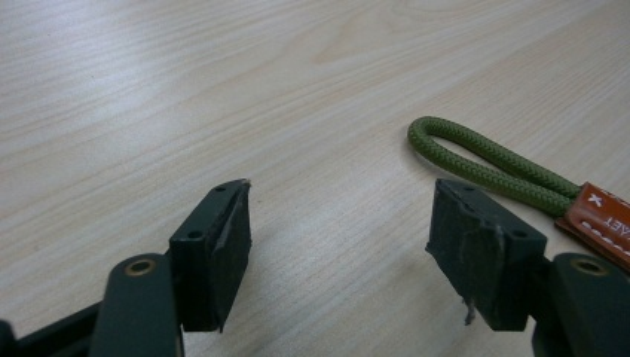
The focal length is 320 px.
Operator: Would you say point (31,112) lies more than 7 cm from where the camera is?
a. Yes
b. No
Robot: a. Yes
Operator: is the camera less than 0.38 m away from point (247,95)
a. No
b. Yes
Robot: b. Yes
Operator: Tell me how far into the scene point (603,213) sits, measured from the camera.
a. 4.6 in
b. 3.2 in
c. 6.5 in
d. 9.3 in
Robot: a. 4.6 in
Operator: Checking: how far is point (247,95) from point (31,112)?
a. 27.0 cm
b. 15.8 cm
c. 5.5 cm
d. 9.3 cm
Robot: d. 9.3 cm
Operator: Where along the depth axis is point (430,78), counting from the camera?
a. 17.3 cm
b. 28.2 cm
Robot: a. 17.3 cm
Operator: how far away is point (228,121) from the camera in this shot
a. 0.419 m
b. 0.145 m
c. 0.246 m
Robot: b. 0.145 m
